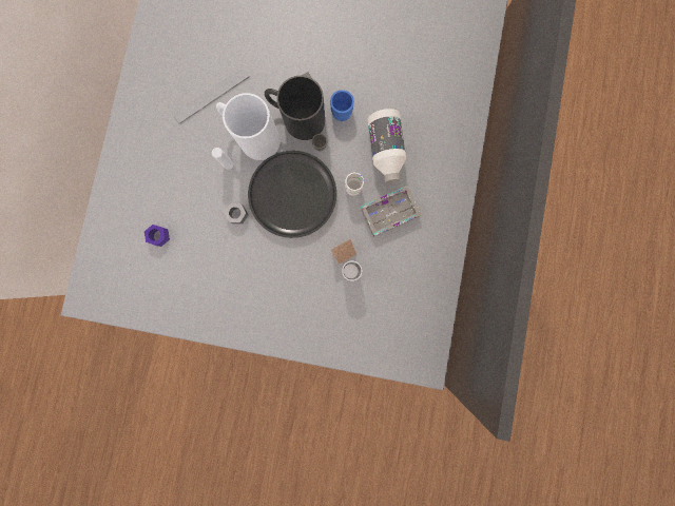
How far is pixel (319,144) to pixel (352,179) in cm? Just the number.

10.5

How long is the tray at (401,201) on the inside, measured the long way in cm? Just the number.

9.0

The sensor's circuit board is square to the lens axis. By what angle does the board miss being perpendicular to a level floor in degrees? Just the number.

86

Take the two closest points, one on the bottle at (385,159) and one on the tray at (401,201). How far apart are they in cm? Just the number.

1.4

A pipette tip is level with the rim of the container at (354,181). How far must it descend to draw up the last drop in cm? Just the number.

4.5

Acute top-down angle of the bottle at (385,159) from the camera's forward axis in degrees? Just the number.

8

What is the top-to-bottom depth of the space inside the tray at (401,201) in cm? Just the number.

1.2

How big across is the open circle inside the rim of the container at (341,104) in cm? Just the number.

4.0

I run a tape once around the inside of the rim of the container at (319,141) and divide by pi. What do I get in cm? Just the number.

2.7

